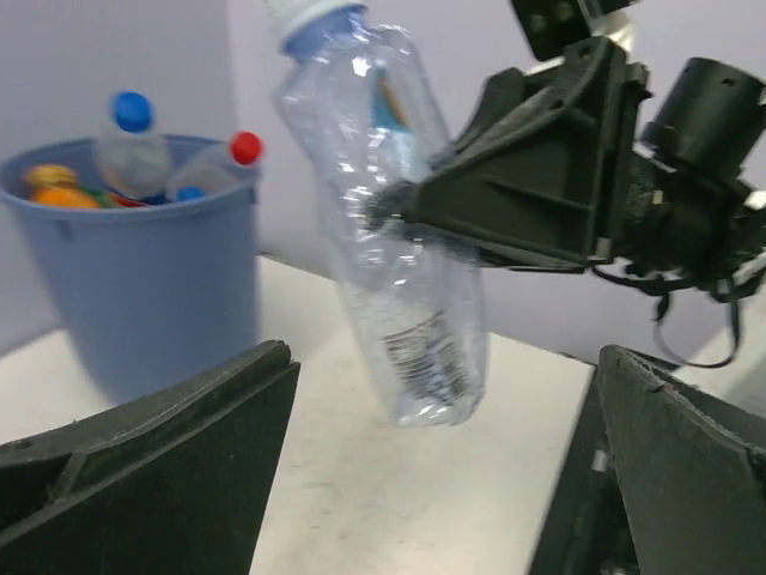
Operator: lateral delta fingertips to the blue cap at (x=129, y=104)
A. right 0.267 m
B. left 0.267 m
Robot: B. left 0.267 m
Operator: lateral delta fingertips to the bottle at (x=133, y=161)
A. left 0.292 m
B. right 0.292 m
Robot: A. left 0.292 m
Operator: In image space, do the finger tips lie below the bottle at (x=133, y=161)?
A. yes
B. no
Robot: A. yes
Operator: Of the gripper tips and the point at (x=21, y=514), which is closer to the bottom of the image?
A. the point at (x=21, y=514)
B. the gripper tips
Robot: A. the point at (x=21, y=514)
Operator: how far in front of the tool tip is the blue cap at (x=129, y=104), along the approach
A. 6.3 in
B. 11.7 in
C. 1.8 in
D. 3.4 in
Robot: B. 11.7 in
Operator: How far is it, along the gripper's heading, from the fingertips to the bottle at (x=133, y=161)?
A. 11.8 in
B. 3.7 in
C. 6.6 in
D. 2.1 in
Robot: A. 11.8 in
